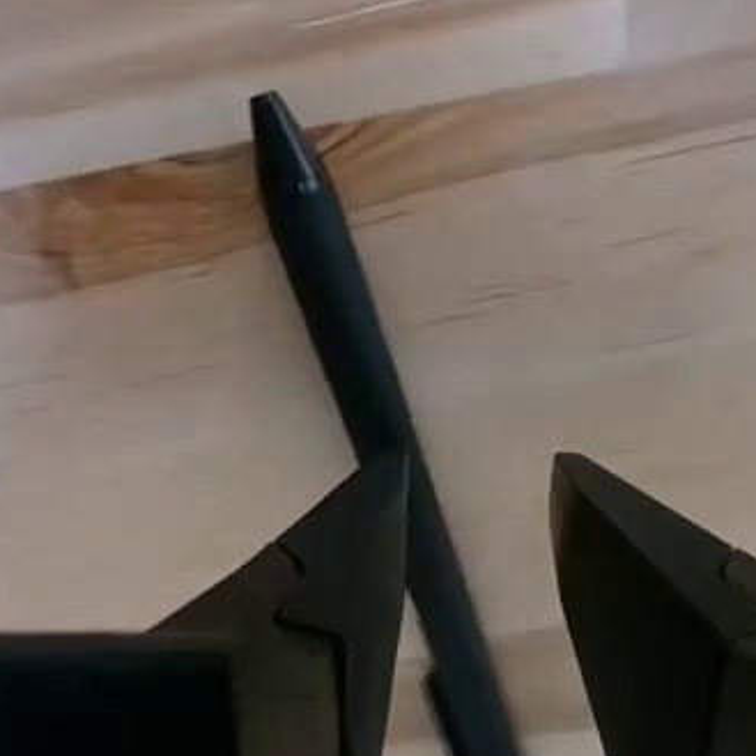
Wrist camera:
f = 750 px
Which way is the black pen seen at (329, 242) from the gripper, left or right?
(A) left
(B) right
A
